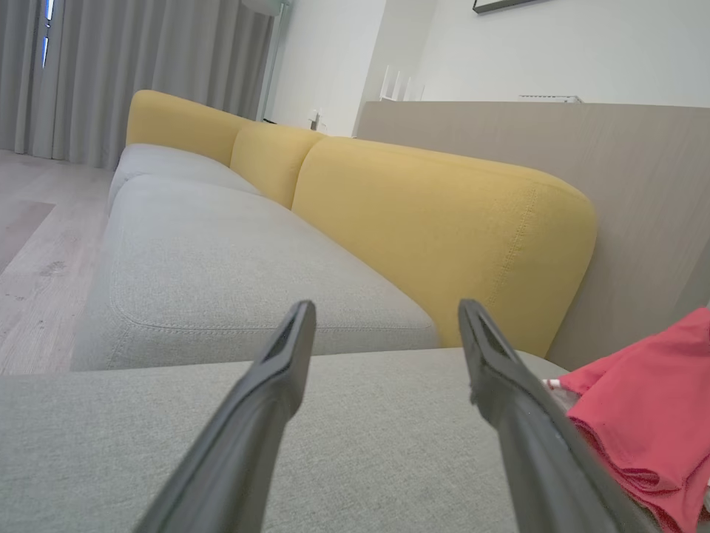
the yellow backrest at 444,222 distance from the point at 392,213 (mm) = 194
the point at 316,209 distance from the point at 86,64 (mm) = 2595
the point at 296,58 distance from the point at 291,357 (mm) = 2962
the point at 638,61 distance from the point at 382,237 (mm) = 929
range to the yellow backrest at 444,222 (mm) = 793
